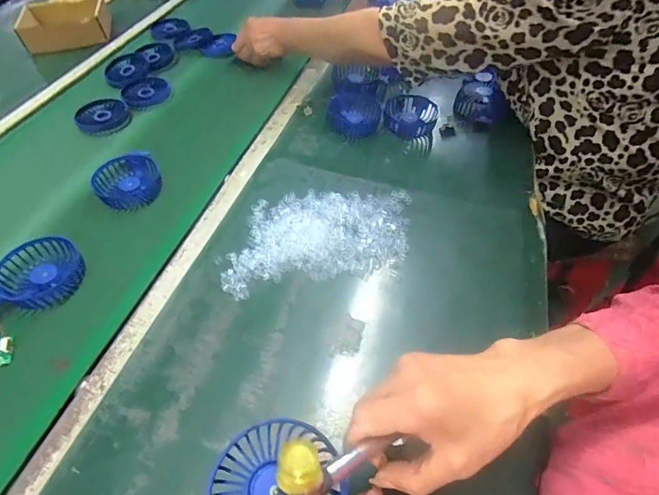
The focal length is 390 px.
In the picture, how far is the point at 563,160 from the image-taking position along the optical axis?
0.618m

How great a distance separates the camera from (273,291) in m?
0.454

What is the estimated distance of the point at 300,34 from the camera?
2.200ft

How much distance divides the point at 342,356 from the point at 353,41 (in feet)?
1.514

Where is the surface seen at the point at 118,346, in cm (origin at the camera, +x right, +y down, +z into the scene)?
(-22.3, 10.4, 41.6)

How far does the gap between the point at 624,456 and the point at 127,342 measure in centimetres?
44.2

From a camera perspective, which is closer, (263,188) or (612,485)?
(612,485)

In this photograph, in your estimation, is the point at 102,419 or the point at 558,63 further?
the point at 558,63

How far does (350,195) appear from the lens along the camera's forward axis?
1.781ft

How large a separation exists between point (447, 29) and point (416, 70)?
79mm

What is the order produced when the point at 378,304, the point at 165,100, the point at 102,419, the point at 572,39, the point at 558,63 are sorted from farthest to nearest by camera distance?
the point at 165,100 > the point at 558,63 > the point at 572,39 > the point at 378,304 > the point at 102,419

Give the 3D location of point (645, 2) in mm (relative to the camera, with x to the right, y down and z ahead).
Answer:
(363, -281, 453)

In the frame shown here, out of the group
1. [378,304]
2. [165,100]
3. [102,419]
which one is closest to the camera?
[102,419]

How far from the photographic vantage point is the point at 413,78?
2.024ft

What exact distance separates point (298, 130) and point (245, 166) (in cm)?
11.3

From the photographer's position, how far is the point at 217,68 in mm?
750

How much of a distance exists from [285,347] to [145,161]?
0.358m

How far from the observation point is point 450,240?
512mm

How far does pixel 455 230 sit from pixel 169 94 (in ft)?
1.811

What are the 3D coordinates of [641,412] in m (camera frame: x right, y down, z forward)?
(0.231, 0.122, 0.292)

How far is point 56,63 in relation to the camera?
82.7 centimetres

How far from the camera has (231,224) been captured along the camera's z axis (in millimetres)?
514

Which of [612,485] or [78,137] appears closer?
[612,485]
